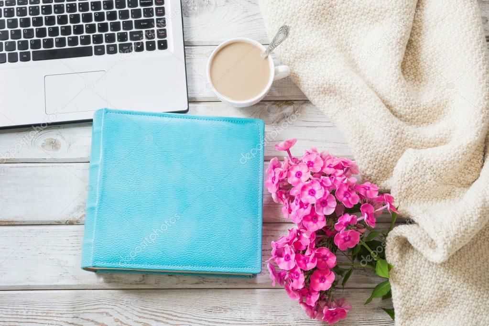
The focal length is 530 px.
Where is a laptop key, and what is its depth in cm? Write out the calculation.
Pixel: (62, 53)
Endpoints: (32, 56), (92, 50)
Size in the image = √((92 − 32)² + (56 − 50)²) = 60 px
Actual size ≈ 9.5 cm
Distance from the camera = focal length × actual size ÷ size in the image = 530 × 9.5 ÷ 60 = 83.9 cm
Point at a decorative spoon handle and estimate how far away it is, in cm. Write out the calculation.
Pixel: (277, 40)
Endpoints: (263, 58), (288, 26)
Size in the image = √((288 − 263)² + (58 − 26)²) = 41 px
Actual size ≈ 6.0 cm
Distance from the camera = focal length × actual size ÷ size in the image = 530 × 6.0 ÷ 41 = 77.6 cm
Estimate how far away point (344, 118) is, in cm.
83.7
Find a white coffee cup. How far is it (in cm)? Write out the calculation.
Pixel: (273, 74)
Endpoints: (208, 72), (288, 75)
Size in the image = √((288 − 208)² + (75 − 72)²) = 80 px
Actual size ≈ 12.3 cm
Distance from the camera = focal length × actual size ÷ size in the image = 530 × 12.3 ÷ 80 = 81.5 cm
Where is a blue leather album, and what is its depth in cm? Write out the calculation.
Pixel: (174, 194)
Endpoints: (89, 192), (262, 197)
Size in the image = √((262 − 89)² + (197 − 192)²) = 173 px
Actual size ≈ 26.4 cm
Distance from the camera = focal length × actual size ÷ size in the image = 530 × 26.4 ÷ 173 = 80.9 cm
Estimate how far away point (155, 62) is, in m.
0.835
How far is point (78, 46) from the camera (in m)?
0.836
